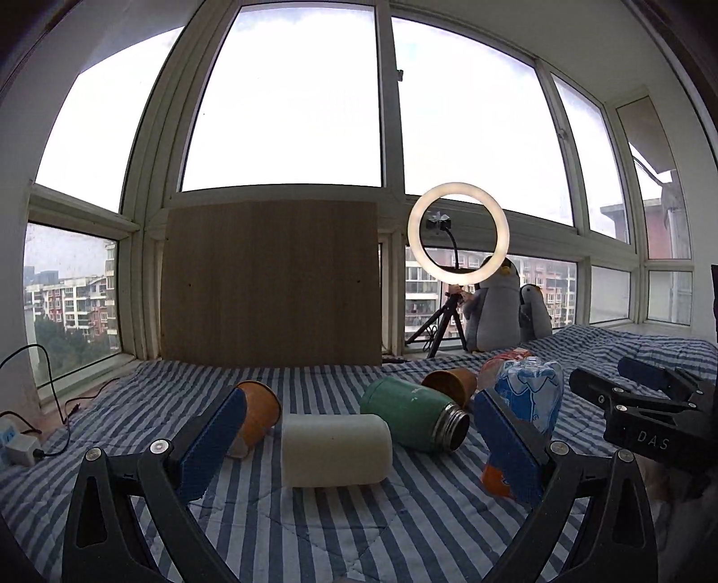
how far is the spot at pixel (489, 291) from the spot at pixel (597, 325) in real life
A) 0.878 meters
B) 0.561 meters
-> A) 0.878 meters
Give the depth of the spot at pixel (570, 233) relative to the camera.
A) 1.222 meters
B) 0.576 meters
C) 0.839 meters
-> C) 0.839 meters
Of the spot at pixel (597, 325) and the spot at pixel (539, 185), which sits deeper in the scene?
A) the spot at pixel (597, 325)
B) the spot at pixel (539, 185)
-> A) the spot at pixel (597, 325)
